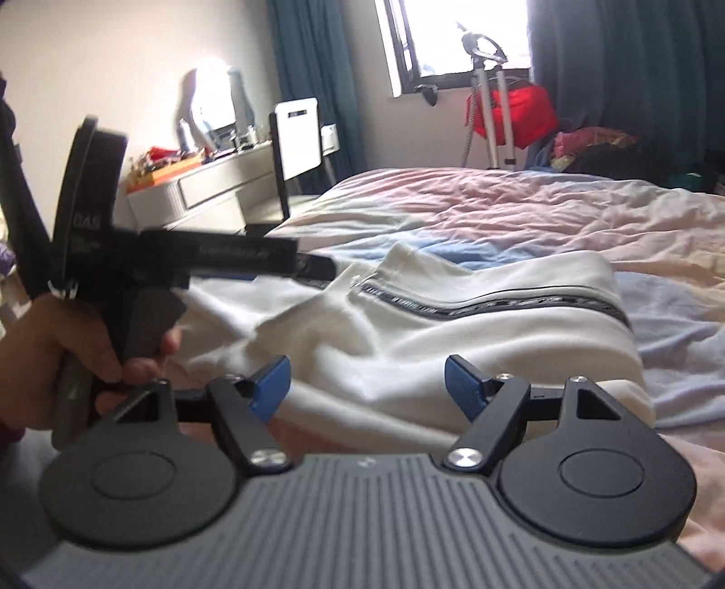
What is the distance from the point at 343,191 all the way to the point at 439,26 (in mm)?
1554

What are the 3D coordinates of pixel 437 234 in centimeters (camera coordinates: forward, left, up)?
(53.0, -10.9, 7.5)

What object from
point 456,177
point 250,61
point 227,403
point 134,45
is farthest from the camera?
point 250,61

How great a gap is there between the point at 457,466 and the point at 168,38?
204.1 centimetres

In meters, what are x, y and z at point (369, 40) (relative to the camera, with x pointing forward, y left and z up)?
(1.682, 0.002, 1.478)

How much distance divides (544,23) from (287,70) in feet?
5.277

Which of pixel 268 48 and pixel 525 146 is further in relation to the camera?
pixel 268 48

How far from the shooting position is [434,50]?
164.6 cm

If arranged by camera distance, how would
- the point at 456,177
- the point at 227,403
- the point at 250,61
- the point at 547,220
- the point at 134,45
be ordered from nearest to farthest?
the point at 227,403
the point at 547,220
the point at 456,177
the point at 134,45
the point at 250,61

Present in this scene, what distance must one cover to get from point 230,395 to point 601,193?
727 mm

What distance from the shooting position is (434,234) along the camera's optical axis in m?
0.532

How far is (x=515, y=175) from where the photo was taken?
706 mm

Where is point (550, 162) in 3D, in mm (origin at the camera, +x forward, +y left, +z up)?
(1312, -825, 544)

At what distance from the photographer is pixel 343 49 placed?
170.7 cm

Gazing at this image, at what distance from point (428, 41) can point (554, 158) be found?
1.066 metres

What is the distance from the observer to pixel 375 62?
174.7 centimetres

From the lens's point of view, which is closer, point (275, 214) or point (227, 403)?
point (227, 403)

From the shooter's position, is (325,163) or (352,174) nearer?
(325,163)

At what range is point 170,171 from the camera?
114.8cm

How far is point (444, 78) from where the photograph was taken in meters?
1.661

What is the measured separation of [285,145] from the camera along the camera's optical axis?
1.438 metres

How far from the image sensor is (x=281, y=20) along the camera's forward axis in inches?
66.23

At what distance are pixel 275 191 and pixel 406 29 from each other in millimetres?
1278
